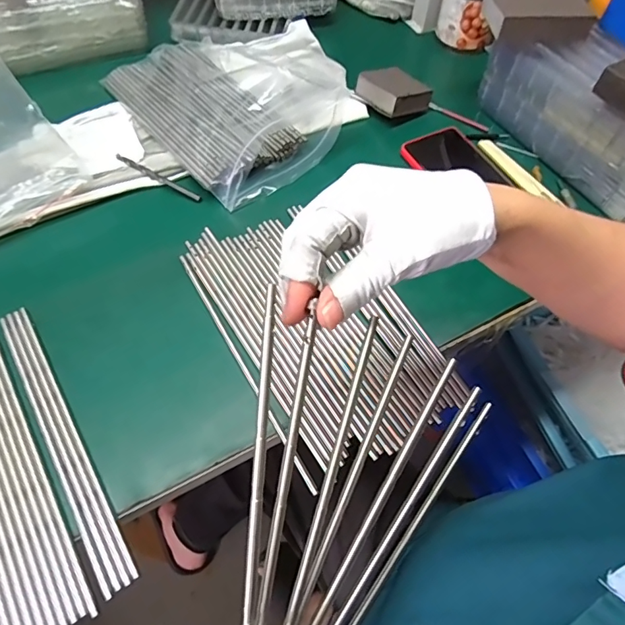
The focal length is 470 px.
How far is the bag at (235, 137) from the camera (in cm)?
56.5
